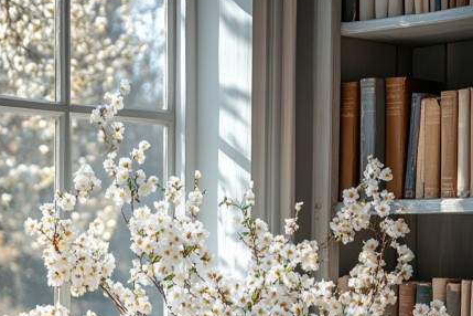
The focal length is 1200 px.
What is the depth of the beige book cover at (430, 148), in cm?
272.5
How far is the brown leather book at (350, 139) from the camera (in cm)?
284.6
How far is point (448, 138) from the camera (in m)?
2.69
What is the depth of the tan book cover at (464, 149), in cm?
264.5
